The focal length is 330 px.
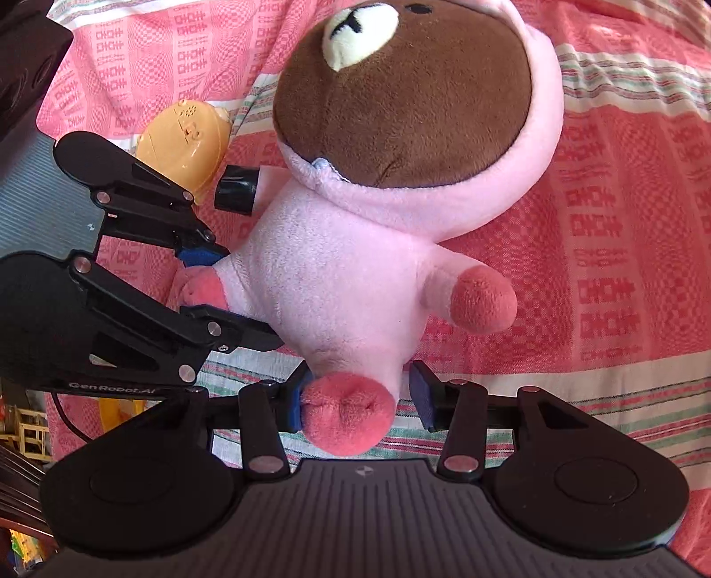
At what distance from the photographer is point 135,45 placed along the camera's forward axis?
0.302 m

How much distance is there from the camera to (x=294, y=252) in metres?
0.138

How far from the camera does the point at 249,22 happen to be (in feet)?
1.199

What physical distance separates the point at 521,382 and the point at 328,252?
124mm

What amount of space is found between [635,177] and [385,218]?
0.185 meters

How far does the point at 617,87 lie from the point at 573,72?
0.042 meters

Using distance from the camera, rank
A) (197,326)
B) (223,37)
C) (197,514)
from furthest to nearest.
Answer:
(223,37)
(197,326)
(197,514)

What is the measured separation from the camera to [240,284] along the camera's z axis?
160mm

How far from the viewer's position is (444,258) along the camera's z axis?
0.130m

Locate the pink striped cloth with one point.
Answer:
(622, 222)

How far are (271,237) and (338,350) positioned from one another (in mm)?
58

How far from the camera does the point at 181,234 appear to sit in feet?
0.604

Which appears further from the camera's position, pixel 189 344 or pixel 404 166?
pixel 189 344

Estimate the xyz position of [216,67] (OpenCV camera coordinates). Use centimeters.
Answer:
(-23.0, -33.8, 39.5)

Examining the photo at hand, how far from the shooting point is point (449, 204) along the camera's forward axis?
118 mm

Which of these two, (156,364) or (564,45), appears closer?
(156,364)

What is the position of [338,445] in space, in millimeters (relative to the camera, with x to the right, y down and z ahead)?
(-8, 50, 97)

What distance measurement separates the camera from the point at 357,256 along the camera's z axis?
13.1 cm
